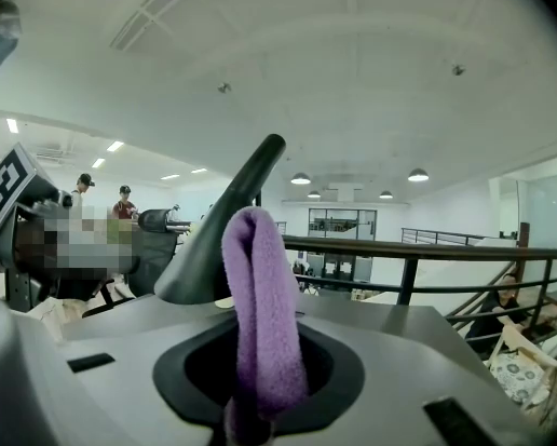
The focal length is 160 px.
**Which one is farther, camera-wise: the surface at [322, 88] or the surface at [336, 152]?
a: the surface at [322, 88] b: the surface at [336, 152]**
b

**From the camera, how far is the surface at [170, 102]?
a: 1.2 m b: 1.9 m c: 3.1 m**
b

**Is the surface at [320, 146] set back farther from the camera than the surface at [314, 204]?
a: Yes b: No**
b

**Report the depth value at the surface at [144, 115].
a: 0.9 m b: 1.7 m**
b

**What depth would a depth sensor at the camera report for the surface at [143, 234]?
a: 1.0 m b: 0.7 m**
a

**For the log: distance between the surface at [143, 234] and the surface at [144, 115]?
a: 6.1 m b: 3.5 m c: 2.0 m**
c

